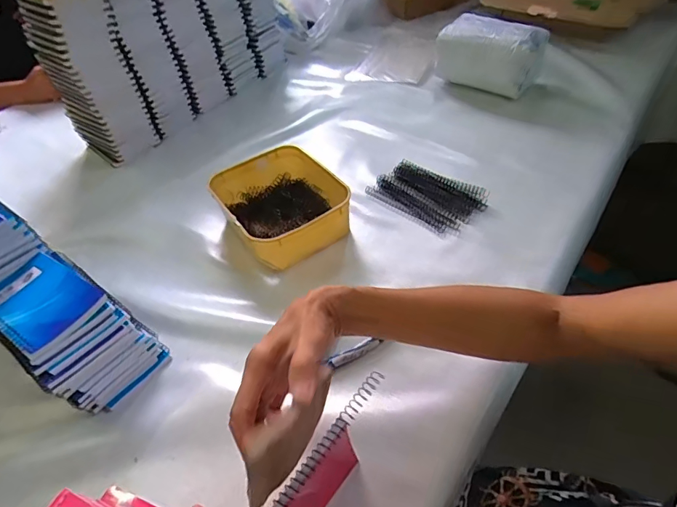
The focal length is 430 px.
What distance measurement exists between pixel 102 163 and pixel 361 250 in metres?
0.58

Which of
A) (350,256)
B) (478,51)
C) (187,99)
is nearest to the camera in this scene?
(350,256)

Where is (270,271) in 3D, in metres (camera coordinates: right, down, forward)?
(-0.093, 0.025, 0.604)

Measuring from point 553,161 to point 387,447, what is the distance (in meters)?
0.53

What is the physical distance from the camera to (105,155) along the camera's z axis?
868 mm

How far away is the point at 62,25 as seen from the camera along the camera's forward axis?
2.259 ft

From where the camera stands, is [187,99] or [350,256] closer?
[350,256]

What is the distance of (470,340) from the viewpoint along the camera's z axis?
1.303 feet

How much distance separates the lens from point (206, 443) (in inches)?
17.48

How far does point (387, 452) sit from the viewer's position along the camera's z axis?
411 millimetres

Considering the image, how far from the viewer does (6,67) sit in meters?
1.25

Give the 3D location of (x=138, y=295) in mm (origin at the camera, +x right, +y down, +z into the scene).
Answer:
(-271, 58, 599)

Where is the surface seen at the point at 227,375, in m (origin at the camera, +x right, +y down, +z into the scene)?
(-0.124, 0.137, 0.493)

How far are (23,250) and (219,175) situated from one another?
0.899ft

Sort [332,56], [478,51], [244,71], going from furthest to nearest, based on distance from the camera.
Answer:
1. [332,56]
2. [244,71]
3. [478,51]

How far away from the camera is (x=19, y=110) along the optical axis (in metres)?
1.05

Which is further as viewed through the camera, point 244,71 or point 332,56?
point 332,56

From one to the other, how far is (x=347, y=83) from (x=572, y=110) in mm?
483

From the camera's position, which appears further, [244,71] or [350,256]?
[244,71]

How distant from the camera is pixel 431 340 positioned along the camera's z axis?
0.40m

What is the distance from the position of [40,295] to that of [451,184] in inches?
21.72

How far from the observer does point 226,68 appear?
982 millimetres

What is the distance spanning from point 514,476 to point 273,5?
1.09 m
